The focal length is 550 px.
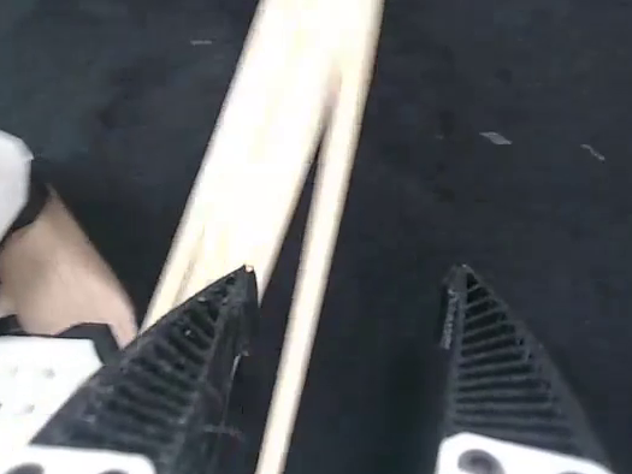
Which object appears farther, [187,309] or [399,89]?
[399,89]

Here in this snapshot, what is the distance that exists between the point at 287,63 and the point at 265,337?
82mm

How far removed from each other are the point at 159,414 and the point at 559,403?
6.5cm

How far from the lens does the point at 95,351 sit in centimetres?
14.7

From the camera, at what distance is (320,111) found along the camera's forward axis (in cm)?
16.0

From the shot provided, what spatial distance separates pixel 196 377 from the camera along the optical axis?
0.320ft

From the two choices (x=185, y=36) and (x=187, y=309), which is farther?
(x=185, y=36)

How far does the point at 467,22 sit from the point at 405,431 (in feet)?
0.384

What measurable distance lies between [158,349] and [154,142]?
82 mm

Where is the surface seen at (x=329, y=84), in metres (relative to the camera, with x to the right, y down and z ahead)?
(0.004, -0.045, 0.161)

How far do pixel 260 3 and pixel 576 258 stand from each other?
11.8 centimetres

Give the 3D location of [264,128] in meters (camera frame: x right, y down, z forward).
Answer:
(-0.016, -0.033, 0.162)

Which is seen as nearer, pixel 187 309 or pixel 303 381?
pixel 187 309

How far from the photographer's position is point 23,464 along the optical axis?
75 millimetres

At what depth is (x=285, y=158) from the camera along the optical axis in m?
0.160

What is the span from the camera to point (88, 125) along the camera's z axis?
16.6 centimetres

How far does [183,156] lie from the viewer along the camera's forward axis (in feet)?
0.538

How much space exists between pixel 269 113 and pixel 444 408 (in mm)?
102

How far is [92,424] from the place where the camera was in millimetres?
86

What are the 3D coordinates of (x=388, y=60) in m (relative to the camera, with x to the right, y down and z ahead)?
(0.021, -0.052, 0.160)

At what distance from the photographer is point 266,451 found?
0.154 meters
